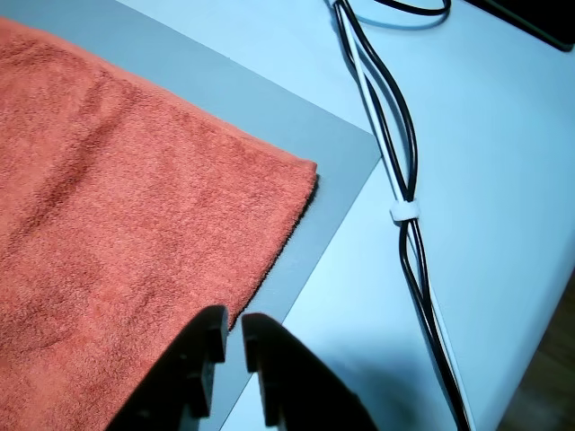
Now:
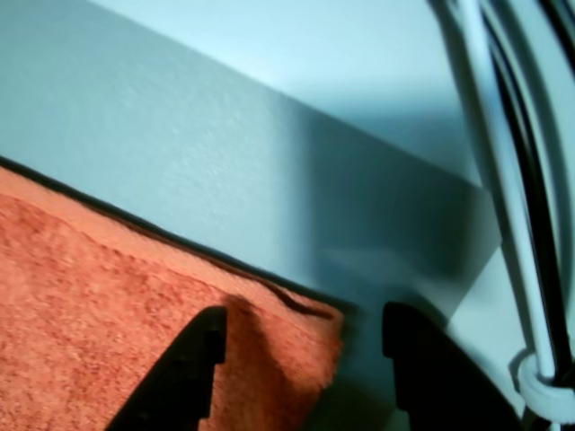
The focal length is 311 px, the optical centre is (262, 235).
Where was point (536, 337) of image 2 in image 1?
[396, 190]
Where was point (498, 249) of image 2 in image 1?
[380, 160]
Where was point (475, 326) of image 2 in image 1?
[373, 191]
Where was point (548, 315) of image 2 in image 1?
[398, 179]
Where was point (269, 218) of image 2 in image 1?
[291, 141]
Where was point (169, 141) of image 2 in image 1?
[257, 109]
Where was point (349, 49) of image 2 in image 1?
[325, 86]
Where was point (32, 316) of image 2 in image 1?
[189, 167]
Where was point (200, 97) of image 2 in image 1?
[271, 96]
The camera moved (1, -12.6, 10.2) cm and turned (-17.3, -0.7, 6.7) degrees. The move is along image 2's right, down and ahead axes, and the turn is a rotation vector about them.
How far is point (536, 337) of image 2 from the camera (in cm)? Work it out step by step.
Match in image 1: (396, 190)
Lens distortion: small
Without the rotation = (396, 190) rotated by (17.3, 0.7, -6.7) degrees = (402, 68)
Parallax in y = 68 - 337 = -269 px
Pixels from centre = 68 - 235 = -167 px
Depth = (focal length · move down - pixels from centre · move ahead) / parallax = (311 · (-12.6) - (-167) · 10.2) / (-269) = (-3918.6 - (-1703.4)) / (-269) = -2215.2 / (-269) = 8.2 cm
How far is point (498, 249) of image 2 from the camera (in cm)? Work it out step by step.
Match in image 1: (380, 160)
Lens distortion: small
Without the rotation = (380, 160) rotated by (17.3, 0.7, -6.7) degrees = (384, 32)
Parallax in y = 32 - 249 = -217 px
Pixels from centre = 32 - 235 = -203 px
Depth = (focal length · move down - pixels from centre · move ahead) / parallax = (311 · (-12.6) - (-203) · 10.2) / (-217) = (-3918.6 - (-2070.6)) / (-217) = -1848 / (-217) = 8.5 cm
